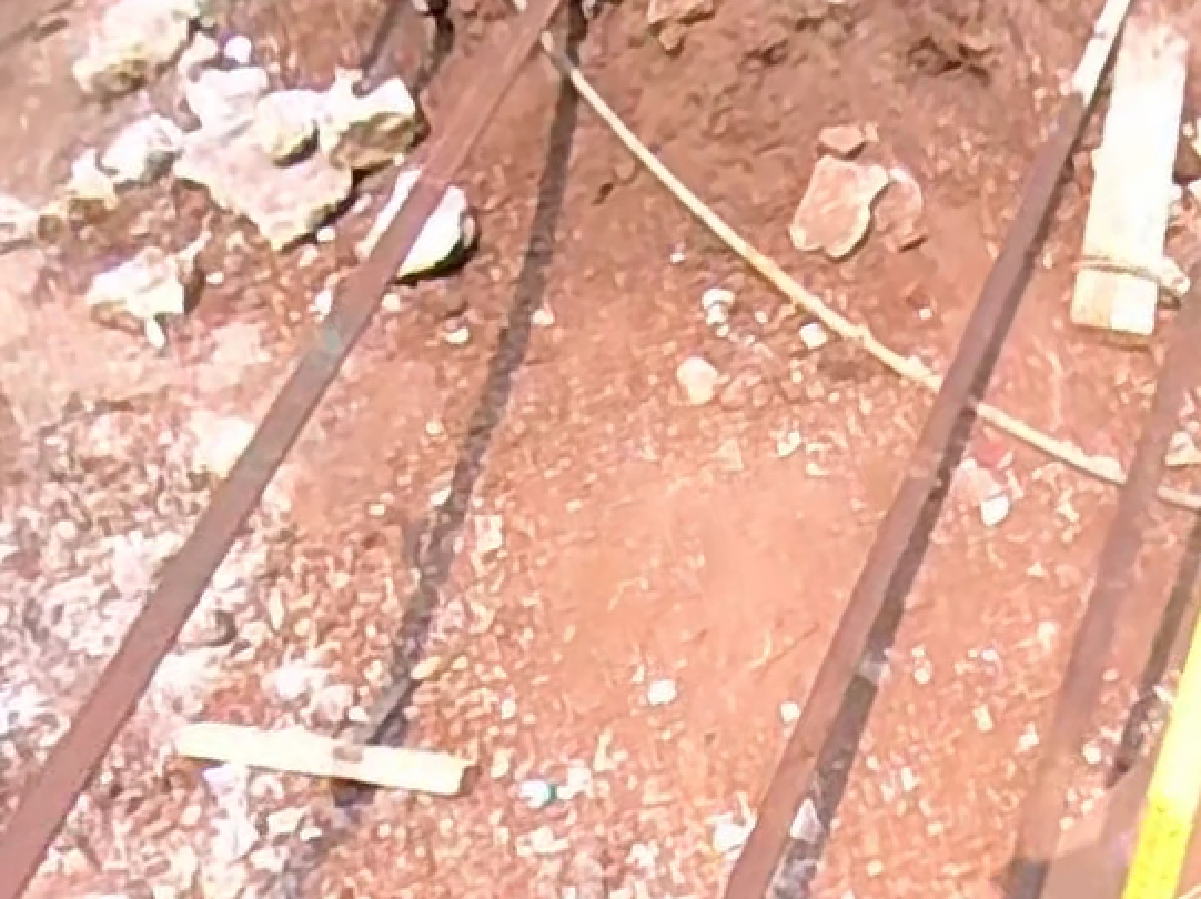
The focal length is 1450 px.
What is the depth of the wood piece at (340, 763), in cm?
173.9
